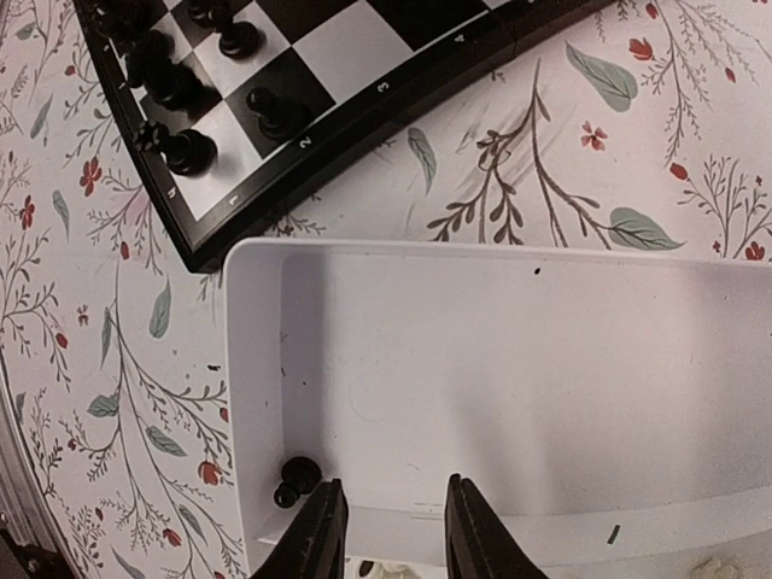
the white tray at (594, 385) L-R distance from jaws: right 73 mm
the black pawn at (302, 473) left/right from fingers: left 34 mm
lateral move to align with the board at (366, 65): left 8 mm
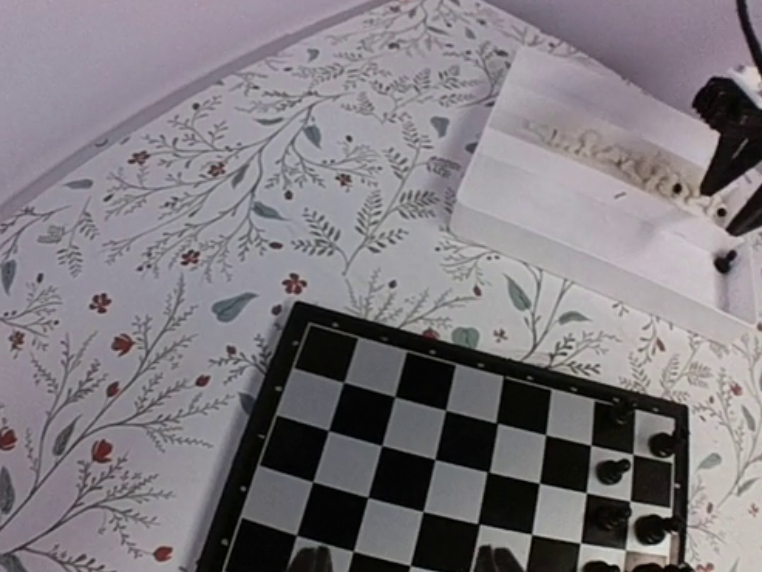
the black pawn at (612, 469) L-R distance from jaws: right 127 mm
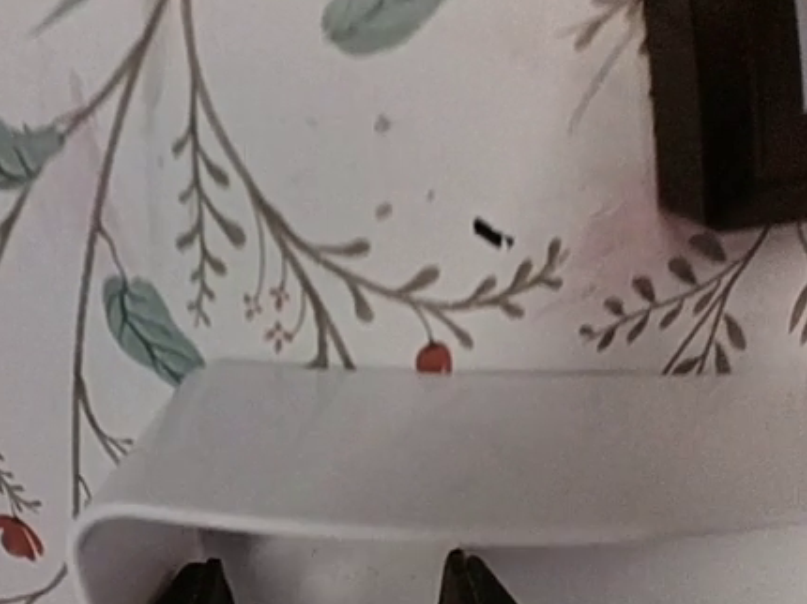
the white tray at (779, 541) L-R distance from jaws: right 86 mm
